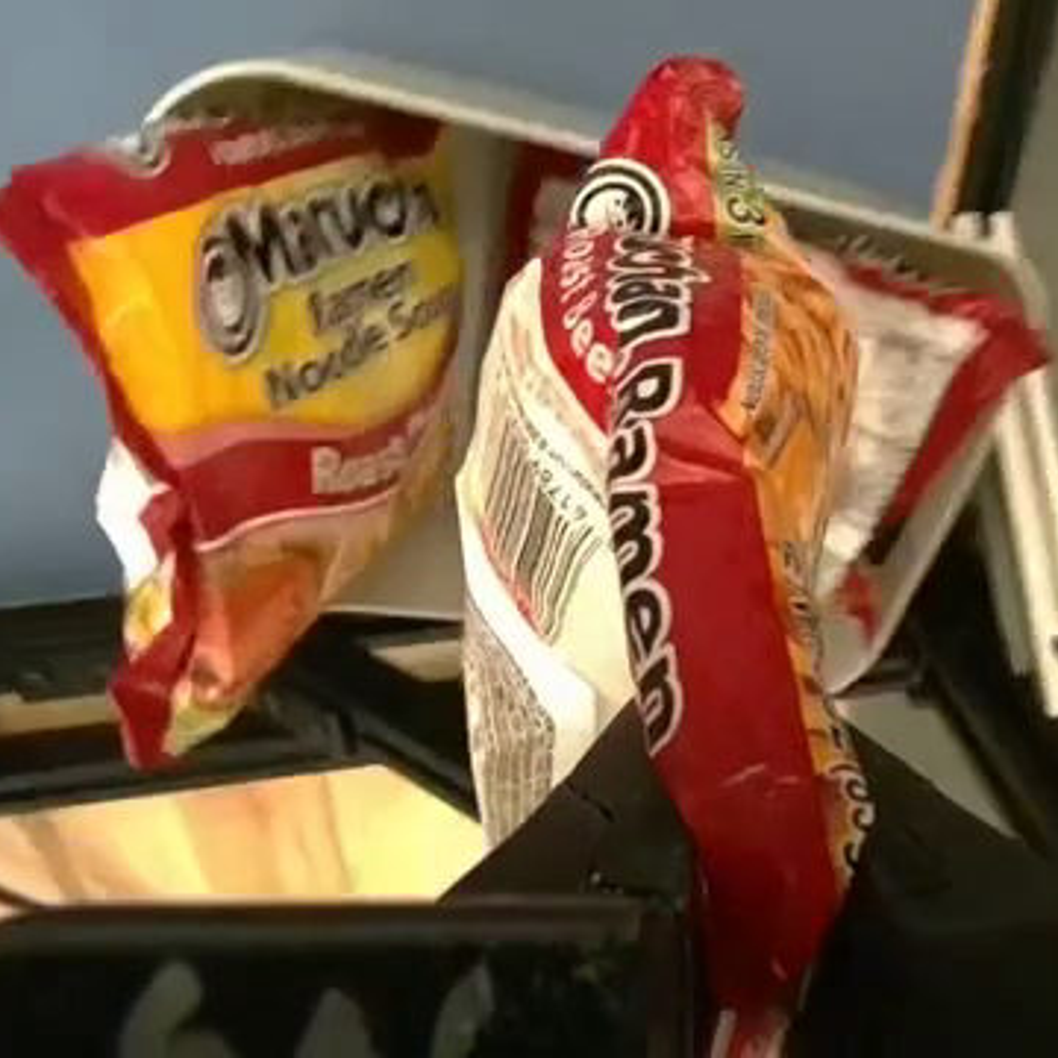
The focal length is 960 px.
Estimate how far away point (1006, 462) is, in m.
0.270
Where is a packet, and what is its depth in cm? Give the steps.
Location: (233, 248)
Edges: (199, 122), (326, 602)
Size in the image = sqrt((326 - 199)^2 + (602 - 122)^2) = 497 px
True size: about 9.1 cm
Depth = focal length * true size / size in the image = 960 * 9.1 / 497 = 17.6 cm
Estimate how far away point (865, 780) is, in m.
0.075
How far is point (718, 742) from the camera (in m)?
0.072
